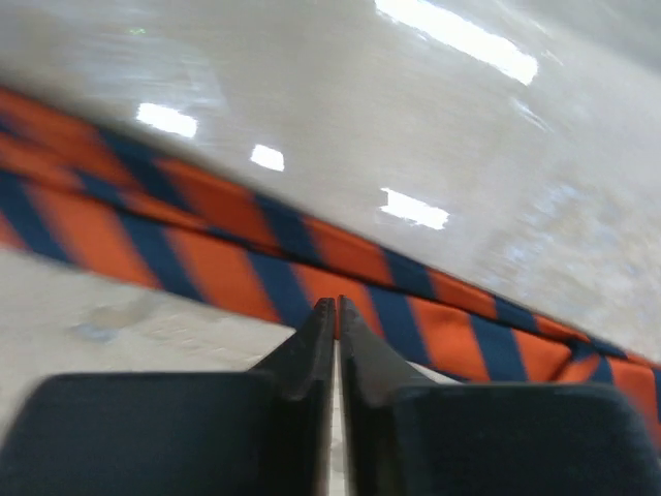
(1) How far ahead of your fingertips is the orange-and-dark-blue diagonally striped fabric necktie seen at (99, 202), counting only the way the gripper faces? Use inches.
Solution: 1.7
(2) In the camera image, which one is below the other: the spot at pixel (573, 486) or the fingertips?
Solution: the spot at pixel (573, 486)
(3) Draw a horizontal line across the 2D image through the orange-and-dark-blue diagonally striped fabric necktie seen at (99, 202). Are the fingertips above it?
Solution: no
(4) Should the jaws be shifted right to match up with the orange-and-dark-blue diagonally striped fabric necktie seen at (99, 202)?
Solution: no
